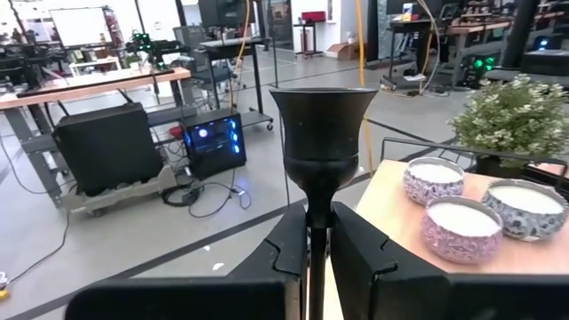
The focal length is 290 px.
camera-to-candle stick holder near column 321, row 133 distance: 0.08 meters
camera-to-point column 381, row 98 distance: 4.08 meters
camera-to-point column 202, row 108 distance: 2.93 meters
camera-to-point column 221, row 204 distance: 2.14 meters
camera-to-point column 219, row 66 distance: 3.43 meters
